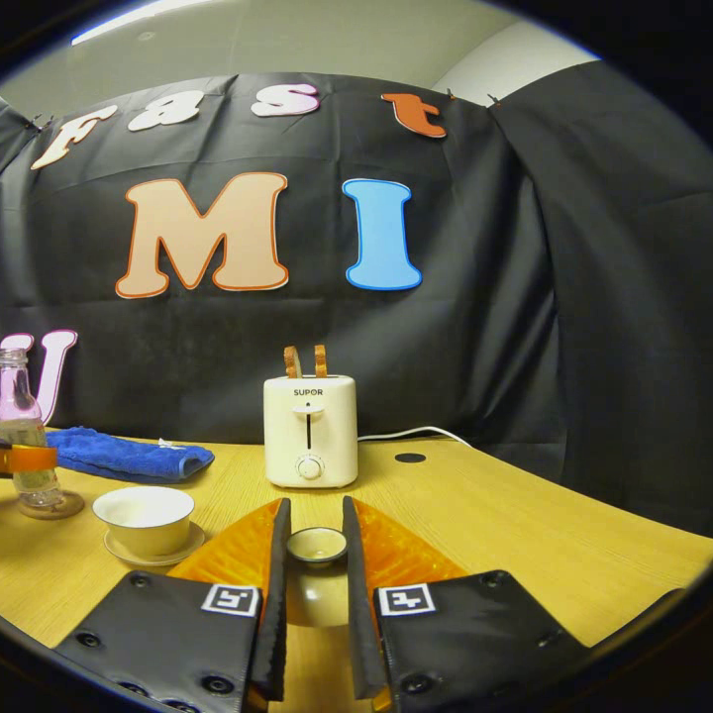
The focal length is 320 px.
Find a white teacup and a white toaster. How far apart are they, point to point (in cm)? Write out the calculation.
White teacup: at (147, 511), depth ≈ 23.6 cm
White toaster: at (309, 402), depth ≈ 41.8 cm
Gap across the image ≈ 17.7 cm
Depth gap = 41.8 − 23.6 = 18.2 cm
Total distance = √(gap across the image² + depth gap²) = √(17.7² + 18.2²) = 25.4 cm
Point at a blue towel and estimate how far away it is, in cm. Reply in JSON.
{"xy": [107, 457], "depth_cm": 40.4}
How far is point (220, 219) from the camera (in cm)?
64.8
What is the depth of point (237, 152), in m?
0.646
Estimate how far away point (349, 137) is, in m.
0.686
